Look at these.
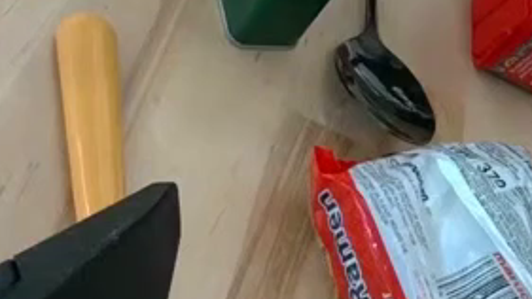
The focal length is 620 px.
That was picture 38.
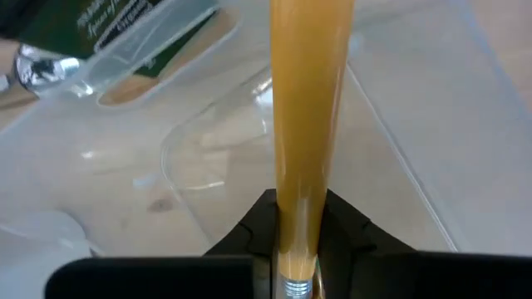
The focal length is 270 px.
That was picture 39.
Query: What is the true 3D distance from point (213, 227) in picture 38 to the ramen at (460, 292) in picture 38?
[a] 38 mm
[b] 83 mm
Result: b
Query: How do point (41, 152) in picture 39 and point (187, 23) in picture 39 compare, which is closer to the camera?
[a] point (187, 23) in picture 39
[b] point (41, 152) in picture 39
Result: a
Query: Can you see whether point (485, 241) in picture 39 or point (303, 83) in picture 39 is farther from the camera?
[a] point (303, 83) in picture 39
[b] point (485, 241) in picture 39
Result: b
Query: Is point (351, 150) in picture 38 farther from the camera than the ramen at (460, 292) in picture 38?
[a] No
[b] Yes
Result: b
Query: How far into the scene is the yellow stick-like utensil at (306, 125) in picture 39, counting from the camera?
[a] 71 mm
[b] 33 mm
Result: a
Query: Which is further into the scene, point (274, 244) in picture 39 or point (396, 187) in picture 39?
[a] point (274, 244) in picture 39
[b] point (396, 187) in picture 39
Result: b
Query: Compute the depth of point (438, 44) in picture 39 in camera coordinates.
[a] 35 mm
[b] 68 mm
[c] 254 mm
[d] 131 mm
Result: d
